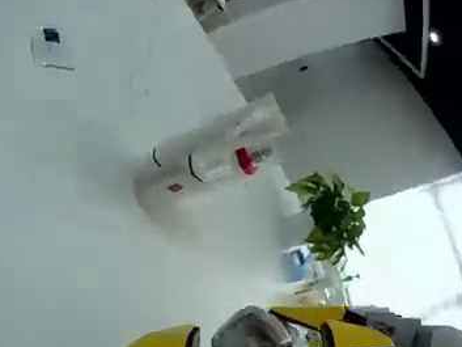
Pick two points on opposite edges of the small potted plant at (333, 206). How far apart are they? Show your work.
True size ≈ 31.5 cm
Edge pixels: (323, 176), (347, 246)
Apparent size = √((347 - 323)² + (246 - 176)²) = 74 px
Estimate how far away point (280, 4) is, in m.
2.067
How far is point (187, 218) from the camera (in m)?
0.410
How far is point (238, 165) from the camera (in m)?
0.326
